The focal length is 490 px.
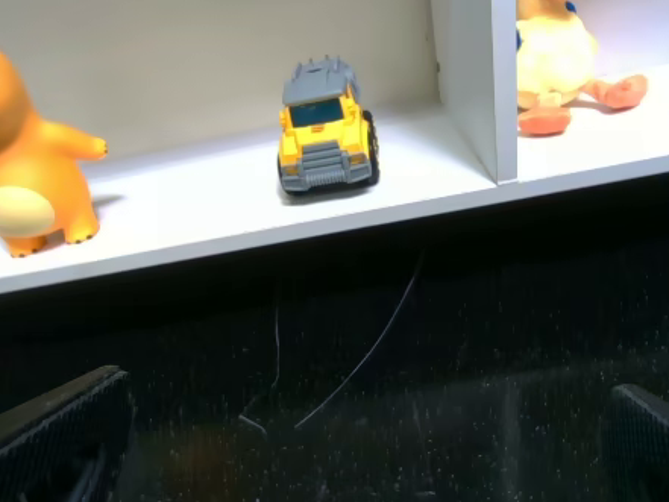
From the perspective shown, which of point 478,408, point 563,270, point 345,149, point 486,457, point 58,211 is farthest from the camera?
point 563,270

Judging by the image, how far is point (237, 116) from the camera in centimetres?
45.4

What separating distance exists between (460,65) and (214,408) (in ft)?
0.906

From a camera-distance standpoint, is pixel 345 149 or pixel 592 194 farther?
pixel 592 194

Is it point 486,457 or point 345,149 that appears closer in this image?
point 486,457

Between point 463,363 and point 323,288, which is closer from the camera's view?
point 463,363

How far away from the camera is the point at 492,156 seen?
0.292 meters

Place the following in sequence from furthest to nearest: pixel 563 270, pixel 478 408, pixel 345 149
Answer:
pixel 563 270 > pixel 345 149 > pixel 478 408

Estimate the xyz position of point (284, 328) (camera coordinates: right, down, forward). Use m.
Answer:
(-0.037, 0.057, 0.364)

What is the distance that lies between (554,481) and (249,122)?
0.371 meters

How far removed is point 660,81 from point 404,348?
28.9 centimetres

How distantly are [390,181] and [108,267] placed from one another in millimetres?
191

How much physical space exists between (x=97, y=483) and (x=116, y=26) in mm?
421

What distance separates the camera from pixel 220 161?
1.359 ft

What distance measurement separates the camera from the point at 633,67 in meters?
0.410

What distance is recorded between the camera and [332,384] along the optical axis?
1.006 feet

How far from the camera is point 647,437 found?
0.266 ft

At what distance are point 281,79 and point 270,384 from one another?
0.868 feet

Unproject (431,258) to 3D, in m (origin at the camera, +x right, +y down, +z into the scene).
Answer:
(0.079, 0.006, 0.396)

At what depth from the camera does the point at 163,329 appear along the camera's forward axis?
1.296 feet

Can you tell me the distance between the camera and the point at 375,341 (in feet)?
1.084

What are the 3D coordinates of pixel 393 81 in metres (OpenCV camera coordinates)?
(0.052, -0.150, 0.434)

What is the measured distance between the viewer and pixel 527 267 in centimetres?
36.2
